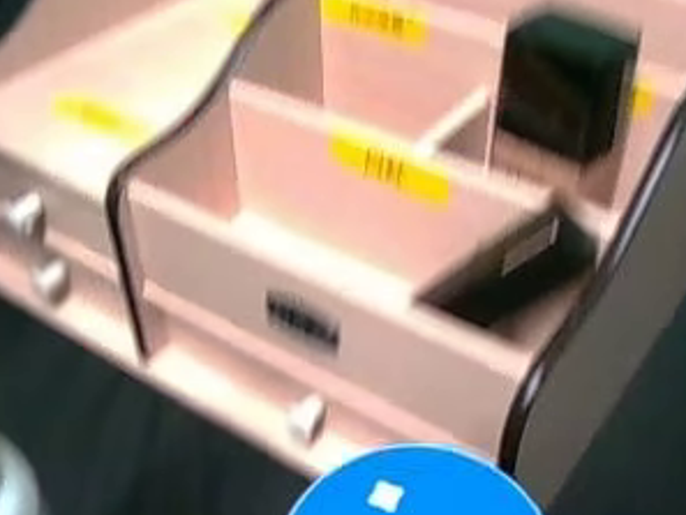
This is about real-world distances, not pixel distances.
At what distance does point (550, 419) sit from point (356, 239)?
0.11 meters

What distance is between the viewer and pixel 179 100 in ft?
1.28

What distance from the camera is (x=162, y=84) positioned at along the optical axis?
401 millimetres

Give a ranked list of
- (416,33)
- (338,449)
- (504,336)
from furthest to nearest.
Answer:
1. (416,33)
2. (338,449)
3. (504,336)

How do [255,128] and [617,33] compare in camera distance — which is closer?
[617,33]

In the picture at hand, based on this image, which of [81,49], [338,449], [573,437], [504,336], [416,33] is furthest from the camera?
[81,49]

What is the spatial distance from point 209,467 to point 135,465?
28 millimetres

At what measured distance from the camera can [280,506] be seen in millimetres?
326

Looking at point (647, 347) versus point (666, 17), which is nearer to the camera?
point (666, 17)

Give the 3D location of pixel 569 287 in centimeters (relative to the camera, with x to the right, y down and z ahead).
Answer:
(6.8, 0.9, 27.2)

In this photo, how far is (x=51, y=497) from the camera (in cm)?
33.1

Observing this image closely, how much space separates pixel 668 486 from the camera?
1.077 ft

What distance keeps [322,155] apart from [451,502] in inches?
8.07

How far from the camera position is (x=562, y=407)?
27.6 cm

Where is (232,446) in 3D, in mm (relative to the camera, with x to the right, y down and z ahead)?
(-42, 73, 348)

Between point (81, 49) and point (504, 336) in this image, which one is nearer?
point (504, 336)

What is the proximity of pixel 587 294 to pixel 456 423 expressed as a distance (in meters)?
0.06

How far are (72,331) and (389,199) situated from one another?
15.8 centimetres

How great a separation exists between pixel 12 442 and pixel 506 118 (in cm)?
22.2

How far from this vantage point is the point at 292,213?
367 millimetres

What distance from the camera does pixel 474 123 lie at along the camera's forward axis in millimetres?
346

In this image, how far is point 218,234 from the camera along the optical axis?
30.5cm

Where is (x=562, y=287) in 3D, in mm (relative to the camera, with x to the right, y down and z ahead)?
(66, 9, 272)
